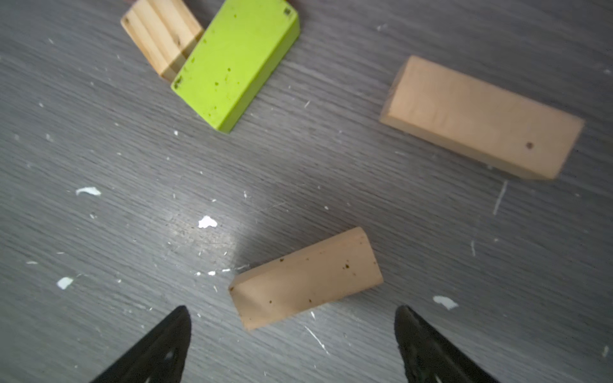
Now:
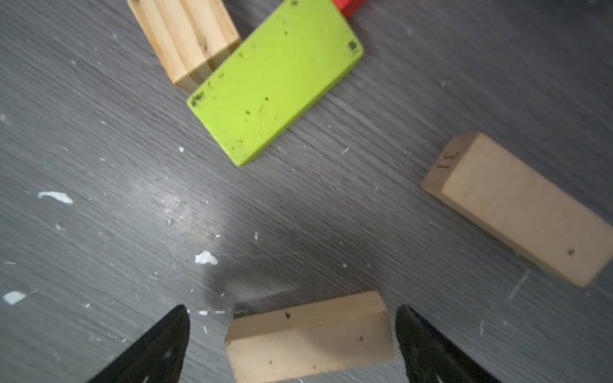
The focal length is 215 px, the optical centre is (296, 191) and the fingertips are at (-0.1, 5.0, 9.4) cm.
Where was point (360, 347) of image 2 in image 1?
[348, 275]
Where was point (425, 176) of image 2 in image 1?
[381, 111]
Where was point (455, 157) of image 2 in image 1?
[396, 83]
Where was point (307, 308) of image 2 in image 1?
[298, 252]
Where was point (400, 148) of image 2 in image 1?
[353, 92]
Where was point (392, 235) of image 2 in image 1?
[363, 171]
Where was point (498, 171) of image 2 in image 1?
[435, 85]
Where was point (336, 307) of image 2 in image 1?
[322, 244]
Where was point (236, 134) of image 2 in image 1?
[210, 103]
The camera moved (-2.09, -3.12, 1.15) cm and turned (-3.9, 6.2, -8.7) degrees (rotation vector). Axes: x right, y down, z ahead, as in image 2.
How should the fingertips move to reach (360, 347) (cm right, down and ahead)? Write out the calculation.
In image 1: (348, 275)
Lens distortion: small
Corrected for the turn = (348, 275) rotated by (3.9, -6.2, 8.7) degrees = (311, 262)
Parallax in y = 262 − 347 = -85 px
Pixels from centre = 262 − 191 = 71 px
Depth = (focal length × move down − pixels from centre × move ahead) / parallax = (215 × (-3.12) − 71 × 1.15) / (-85) = (-670.8 − 81.65) / (-85) = -752.45 / (-85) = 8.9 cm
Right of the camera ≈ 2.6 cm
Down from the camera ≈ 6.0 cm
From the fingertips = (right, down, depth) − fingertips = (2.6, 6.0, 8.9) − (-0.1, 5.0, 9.4) = (2.7, 1.0, -0.5) cm
Would the fingertips close on that exact spot? maybe
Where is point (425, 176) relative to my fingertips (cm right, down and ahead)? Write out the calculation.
In image 1: (381, 111)
Lens distortion: small
Corrected for the turn = (381, 111) rotated by (3.9, -6.2, 8.7) degrees = (369, 109)
Parallax in y = 109 − 176 = -67 px
Pixels from centre = 109 − 191 = -82 px
Depth = (focal length × move down − pixels from centre × move ahead) / parallax = (215 × (-3.12) − (-82) × 1.15) / (-67) = (-670.8 − (-94.3)) / (-67) = -576.5 / (-67) = 8.6 cm
Right of the camera = (x − centre x) × depth / focal length = (425 − 296) × 8.6 / 215 = 5.2 cm
Down from the camera = (y − centre y) × depth / focal length = (176 − 191) × 8.6 / 215 = -0.6 cm
From the fingertips = (right, down, depth) − fingertips = (5.2, -0.6, 8.6) − (-0.1, 5.0, 9.4) = (5.3, -5.6, -0.8) cm
Would the fingertips close on that exact spot? no
